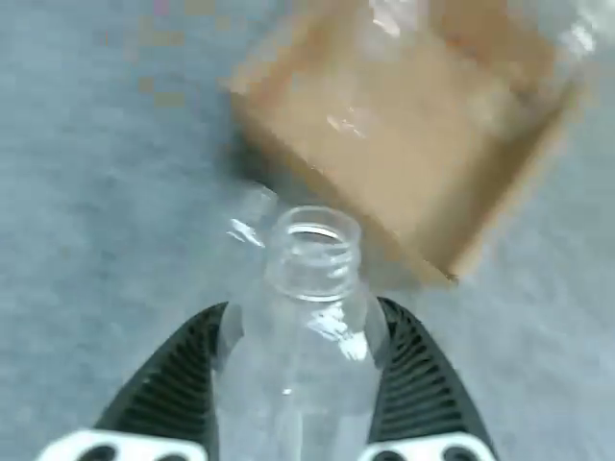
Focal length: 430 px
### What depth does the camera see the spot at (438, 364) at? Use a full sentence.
In this image, the depth of the spot at (438, 364) is roughly 97 mm.

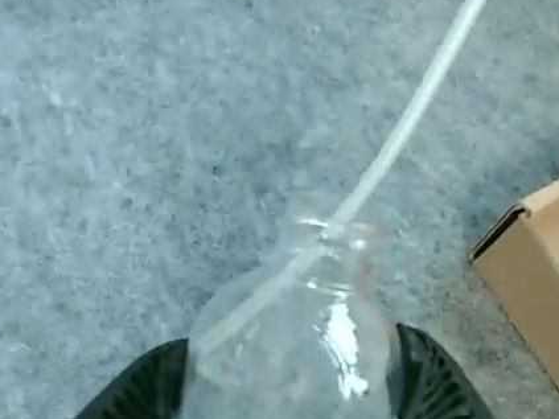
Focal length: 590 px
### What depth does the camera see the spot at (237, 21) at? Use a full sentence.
In this image, the depth of the spot at (237, 21) is roughly 263 mm.

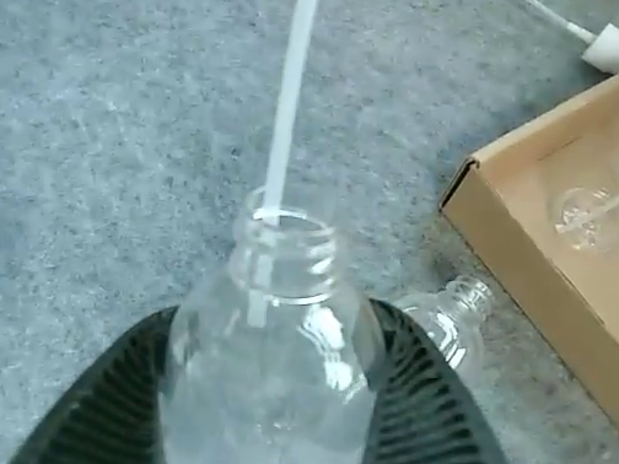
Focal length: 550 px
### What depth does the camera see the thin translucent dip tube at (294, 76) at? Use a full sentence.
In this image, the depth of the thin translucent dip tube at (294, 76) is roughly 286 mm.

